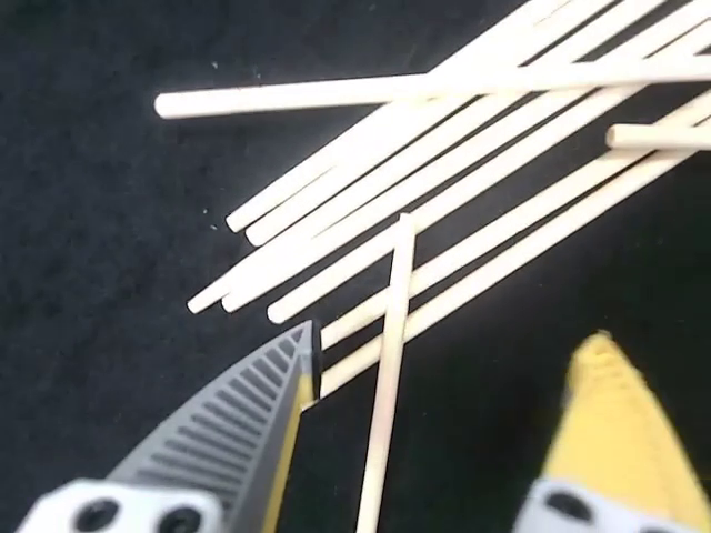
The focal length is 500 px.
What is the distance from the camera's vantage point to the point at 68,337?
14.5cm

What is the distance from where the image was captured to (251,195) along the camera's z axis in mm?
138

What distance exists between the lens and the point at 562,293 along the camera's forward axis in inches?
5.63

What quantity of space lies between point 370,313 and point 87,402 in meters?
0.09

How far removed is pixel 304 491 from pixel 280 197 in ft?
0.29

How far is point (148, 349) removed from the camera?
146 mm

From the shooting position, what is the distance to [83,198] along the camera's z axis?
0.14 m

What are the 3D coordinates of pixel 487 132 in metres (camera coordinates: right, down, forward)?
(0.037, -0.033, 0.132)

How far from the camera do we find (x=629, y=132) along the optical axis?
130 mm

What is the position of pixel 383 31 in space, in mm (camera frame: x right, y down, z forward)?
(10, -59, 131)

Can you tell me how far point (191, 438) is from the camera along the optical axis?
9.0cm

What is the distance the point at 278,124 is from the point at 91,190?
54 millimetres

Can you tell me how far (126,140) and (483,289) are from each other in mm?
105

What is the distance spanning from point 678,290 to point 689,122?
4.6 cm

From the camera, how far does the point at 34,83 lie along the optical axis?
0.13m

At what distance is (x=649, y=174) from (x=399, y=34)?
0.250 feet

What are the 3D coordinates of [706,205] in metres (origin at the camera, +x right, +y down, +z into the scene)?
(0.099, -0.015, 0.139)

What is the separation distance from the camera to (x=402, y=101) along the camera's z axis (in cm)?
13.0
